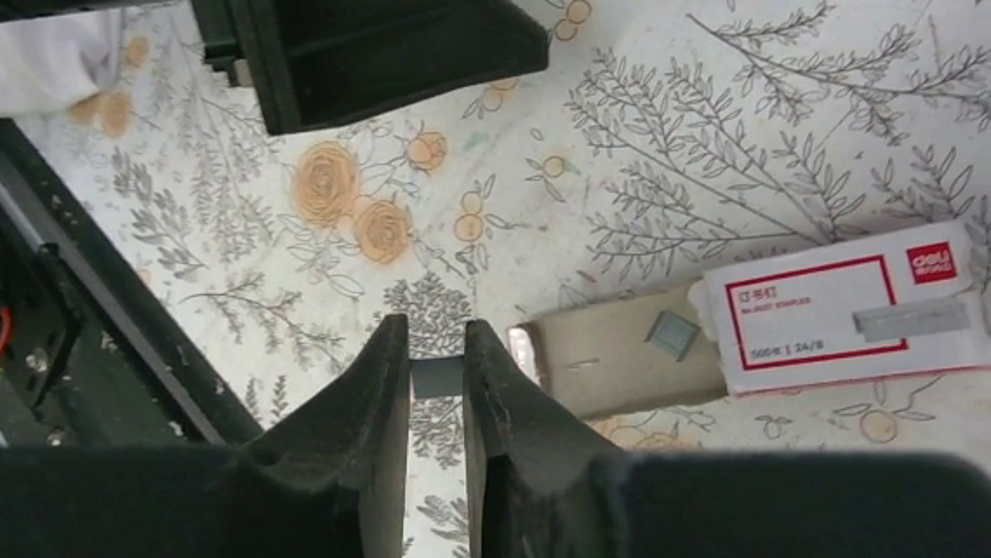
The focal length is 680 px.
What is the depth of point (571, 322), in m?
0.245
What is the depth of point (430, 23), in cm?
18.8
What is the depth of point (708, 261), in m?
0.223
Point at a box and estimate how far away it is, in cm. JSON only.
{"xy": [889, 305], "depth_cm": 18.5}
